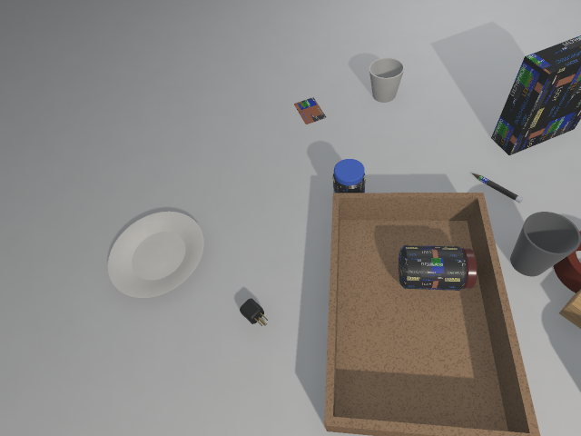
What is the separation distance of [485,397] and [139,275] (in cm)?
62.2

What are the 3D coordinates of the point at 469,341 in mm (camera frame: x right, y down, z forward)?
(281, 193, 602)

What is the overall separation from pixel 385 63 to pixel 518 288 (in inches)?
22.91

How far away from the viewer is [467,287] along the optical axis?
615 millimetres

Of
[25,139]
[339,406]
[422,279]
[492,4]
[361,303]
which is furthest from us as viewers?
[492,4]

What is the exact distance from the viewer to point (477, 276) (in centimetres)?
65.9

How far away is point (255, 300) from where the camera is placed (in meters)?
0.69

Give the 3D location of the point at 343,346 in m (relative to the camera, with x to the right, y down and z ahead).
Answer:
(0.086, 0.208, 0.621)

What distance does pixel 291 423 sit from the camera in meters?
0.57

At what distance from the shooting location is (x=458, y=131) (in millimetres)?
855

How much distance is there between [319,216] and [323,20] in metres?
0.73

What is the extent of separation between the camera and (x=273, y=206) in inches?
31.56

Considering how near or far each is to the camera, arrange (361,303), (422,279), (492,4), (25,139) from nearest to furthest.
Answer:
(422,279) < (361,303) < (25,139) < (492,4)

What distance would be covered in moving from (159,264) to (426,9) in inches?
41.18

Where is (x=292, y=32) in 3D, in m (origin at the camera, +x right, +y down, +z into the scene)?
(0.007, -0.562, 1.164)

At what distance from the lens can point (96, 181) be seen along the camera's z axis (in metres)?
0.91

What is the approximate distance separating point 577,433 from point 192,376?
562mm

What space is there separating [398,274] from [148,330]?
453 mm

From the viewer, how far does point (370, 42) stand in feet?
3.56

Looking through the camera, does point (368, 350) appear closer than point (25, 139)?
Yes

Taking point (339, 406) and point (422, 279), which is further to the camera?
point (422, 279)

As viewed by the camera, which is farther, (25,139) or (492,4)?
(492,4)

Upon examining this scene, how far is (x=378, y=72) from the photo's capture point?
0.93 metres
